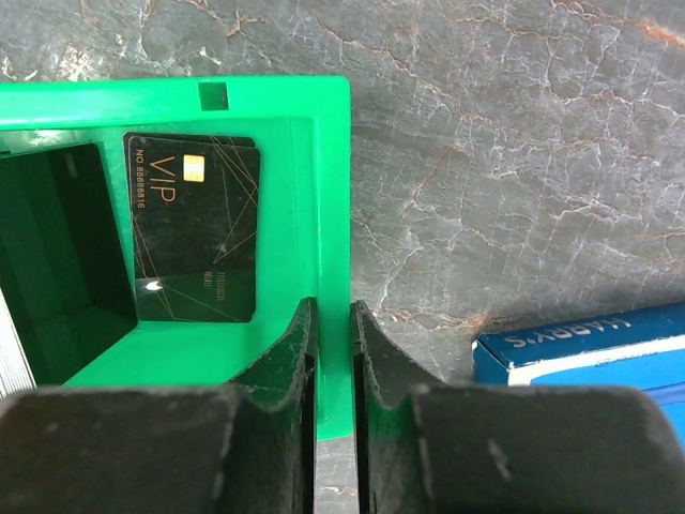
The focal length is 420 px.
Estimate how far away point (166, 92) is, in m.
0.105
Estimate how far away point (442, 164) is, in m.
0.206
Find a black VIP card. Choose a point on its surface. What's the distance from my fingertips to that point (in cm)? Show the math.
Where the fingertips would meet: pixel (334, 308), depth ≈ 14.9 cm
Black VIP card: pixel (194, 186), depth ≈ 18.4 cm
Forward = object depth − fingertip depth = 18.4 − 14.9 = 3.5 cm
Right of the fingertips ≈ -6.2 cm
Down from the fingertips ≈ -4.9 cm
Distance = √(forward² + right² + down²) = √(3.5² + (-6.2)² + (-4.9)²) = 8.6 cm
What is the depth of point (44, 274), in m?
0.150
